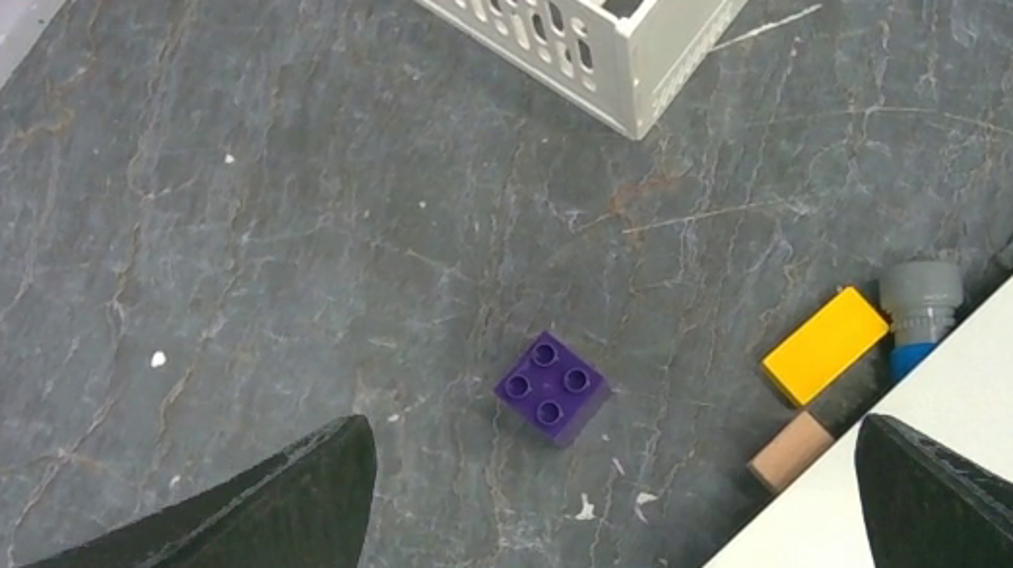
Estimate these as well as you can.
If the camera stays put, does the yellow brick at x=837, y=336 need to go right or left to end up horizontally centred?
a) left
b) right
-> a) left
Toward the yellow brick at x=837, y=336, how far does the small purple brick at x=557, y=390 need to go in each camera direction: left/right, up/down, forward/back?
a) 11.3 cm right, 2.1 cm up and 2.3 cm forward
b) 11.3 cm right, 2.1 cm down and 2.3 cm forward
c) 11.3 cm left, 2.1 cm up and 2.3 cm forward
d) 11.3 cm left, 2.1 cm down and 2.3 cm forward
-> a) 11.3 cm right, 2.1 cm up and 2.3 cm forward
Is the small purple brick at x=557, y=390 under 2 cm across?
a) Yes
b) No
-> b) No
